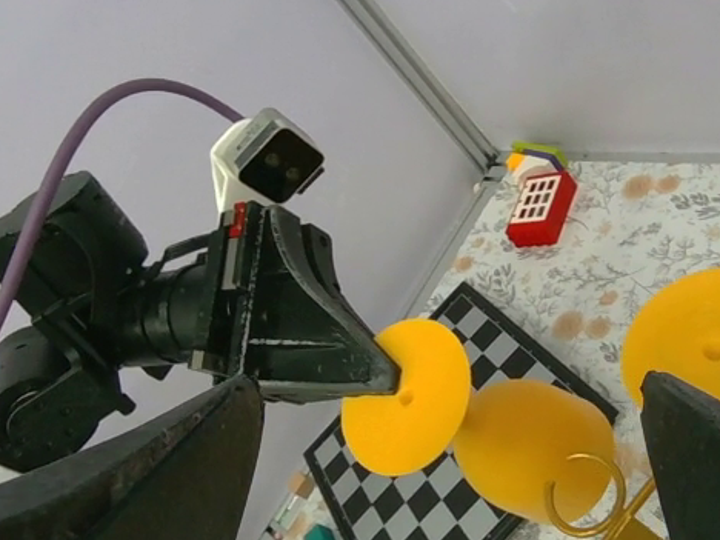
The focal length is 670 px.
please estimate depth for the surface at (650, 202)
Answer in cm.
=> About 76.0 cm
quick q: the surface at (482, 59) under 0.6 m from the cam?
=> No
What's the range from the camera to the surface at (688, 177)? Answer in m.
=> About 0.738 m
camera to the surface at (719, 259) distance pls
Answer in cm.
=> About 64.8 cm
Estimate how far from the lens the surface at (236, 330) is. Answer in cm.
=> About 35.0 cm
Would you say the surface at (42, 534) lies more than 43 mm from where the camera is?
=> Yes
